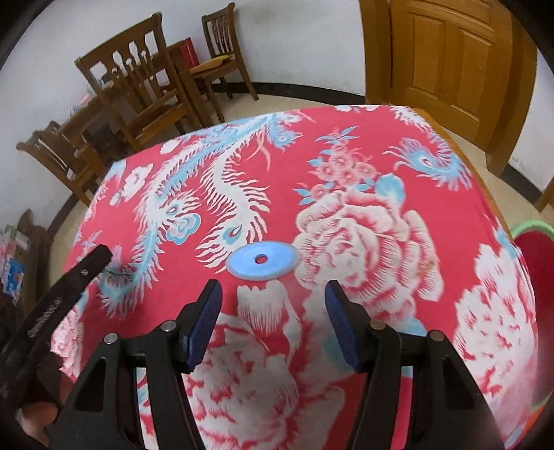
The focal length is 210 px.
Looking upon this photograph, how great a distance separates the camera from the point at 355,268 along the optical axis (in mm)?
134

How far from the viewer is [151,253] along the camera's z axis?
0.590 feet

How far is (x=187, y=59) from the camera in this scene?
145.6 centimetres

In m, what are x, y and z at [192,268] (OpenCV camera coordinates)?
(-0.067, 0.032, 0.162)

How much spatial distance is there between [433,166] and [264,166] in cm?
17.8

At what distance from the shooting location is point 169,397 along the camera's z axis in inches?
1.59

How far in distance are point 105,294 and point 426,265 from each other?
0.295m

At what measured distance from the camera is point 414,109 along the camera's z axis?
22.8cm

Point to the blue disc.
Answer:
[261, 260]

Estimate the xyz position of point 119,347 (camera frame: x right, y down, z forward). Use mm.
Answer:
(-59, 45, 55)

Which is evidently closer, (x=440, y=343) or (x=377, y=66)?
(x=440, y=343)

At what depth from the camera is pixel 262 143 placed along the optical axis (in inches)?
9.15

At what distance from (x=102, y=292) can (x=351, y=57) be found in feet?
4.797

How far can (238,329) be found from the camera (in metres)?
0.128

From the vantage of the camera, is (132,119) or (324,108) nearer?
(324,108)

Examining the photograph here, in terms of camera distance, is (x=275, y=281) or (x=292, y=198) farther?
(x=292, y=198)

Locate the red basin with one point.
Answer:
(535, 263)

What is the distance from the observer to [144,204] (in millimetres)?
223

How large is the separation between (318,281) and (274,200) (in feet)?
0.264
